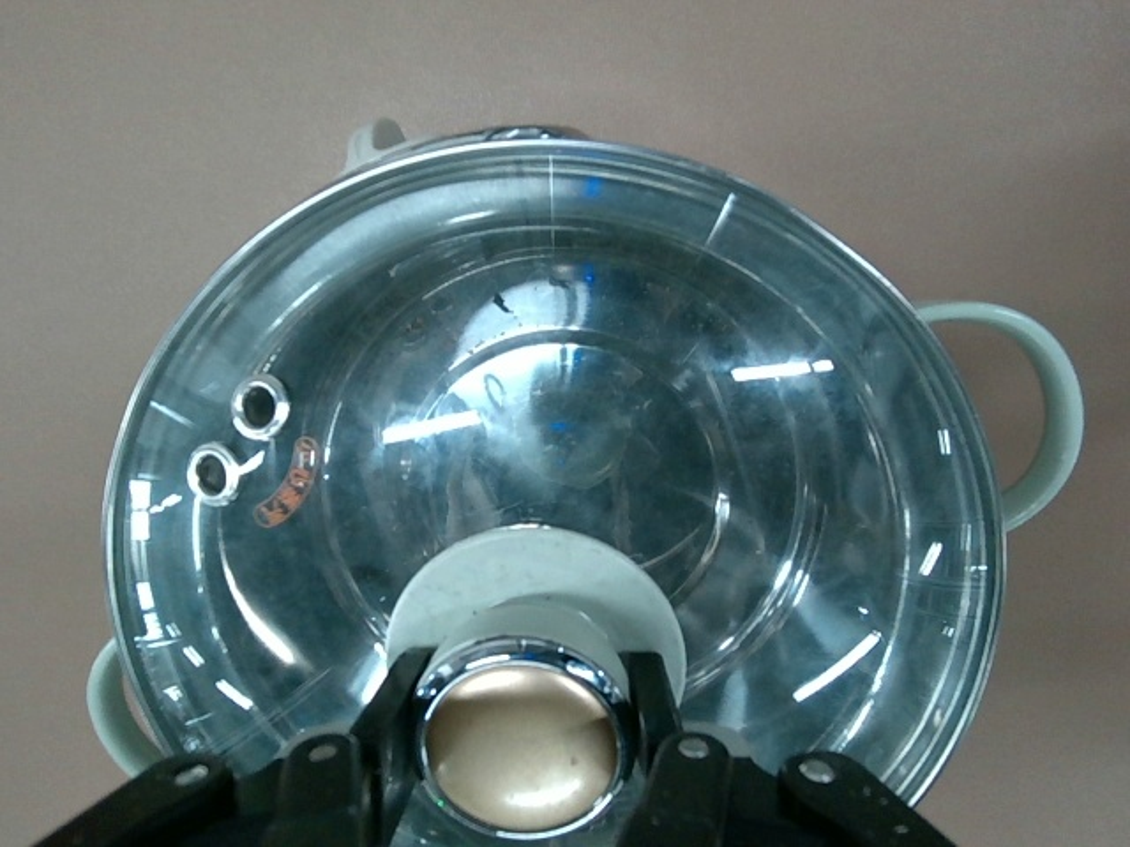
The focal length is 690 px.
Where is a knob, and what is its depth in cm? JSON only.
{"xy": [523, 750], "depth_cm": 13.2}
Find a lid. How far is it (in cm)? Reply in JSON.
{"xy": [530, 459], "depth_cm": 20.2}
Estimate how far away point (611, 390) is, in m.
0.199
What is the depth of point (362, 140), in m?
0.290
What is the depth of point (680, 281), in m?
0.186
